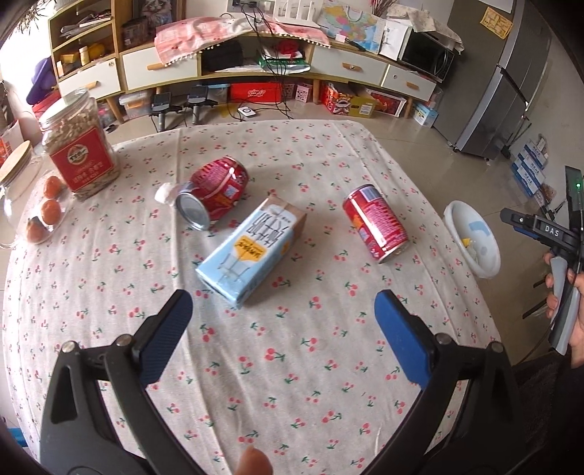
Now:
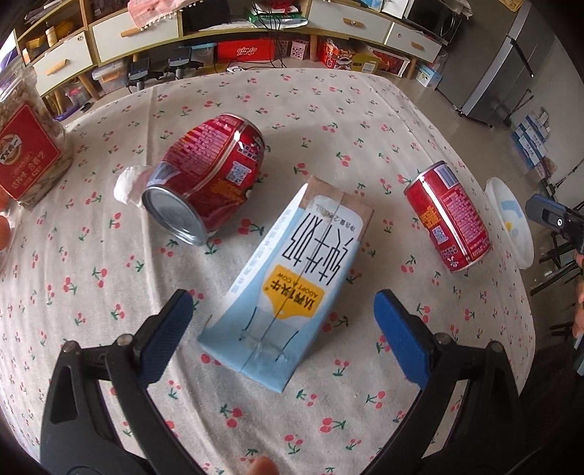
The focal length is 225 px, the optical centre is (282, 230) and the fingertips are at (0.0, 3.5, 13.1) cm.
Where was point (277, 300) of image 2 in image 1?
[240, 251]
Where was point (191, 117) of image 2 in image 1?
[206, 155]
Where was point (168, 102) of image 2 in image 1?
[190, 142]
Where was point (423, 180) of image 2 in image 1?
[351, 197]
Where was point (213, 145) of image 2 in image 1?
[218, 175]
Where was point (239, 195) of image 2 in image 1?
[230, 203]
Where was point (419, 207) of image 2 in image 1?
[351, 216]
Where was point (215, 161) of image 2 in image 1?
[218, 184]
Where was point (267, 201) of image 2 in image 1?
[247, 210]
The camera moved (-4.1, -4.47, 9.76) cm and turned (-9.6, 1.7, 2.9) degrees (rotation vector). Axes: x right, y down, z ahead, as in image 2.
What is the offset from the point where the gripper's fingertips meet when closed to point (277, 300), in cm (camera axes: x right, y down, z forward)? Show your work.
In image 1: (240, 251)
Lens distortion: small
With the camera's turn undone = (240, 251) rotated by (9.6, -1.7, -2.9) degrees = (233, 216)
Parallax in y = 216 - 300 = -84 px
Pixels from centre = 216 - 230 = -14 px
Depth = (focal length * move down - pixels from centre * move ahead) / parallax = (225 * (-4.47) - (-14) * 9.76) / (-84) = (-1005.75 - (-136.64)) / (-84) = -869.11 / (-84) = 10.3 cm
Right of the camera ~ -0.3 cm
Down from the camera ~ 3.4 cm
Offset = (right, down, depth) - fingertips = (-0.3, 3.4, 10.3) - (0.0, 3.5, 13.1) = (-0.3, -0.1, -2.8) cm
Between the fingers? maybe
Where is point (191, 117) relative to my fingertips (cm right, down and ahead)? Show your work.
In image 1: (206, 155)
Lens distortion: too large to triangulate
Depth ~ 19.1 cm
Right of the camera ~ -9.0 cm
Down from the camera ~ -11.2 cm
Offset = (right, down, depth) - fingertips = (-9.0, -11.2, 19.1) - (0.0, 3.5, 13.1) = (-9.0, -14.7, 6.0) cm
Between the fingers? no
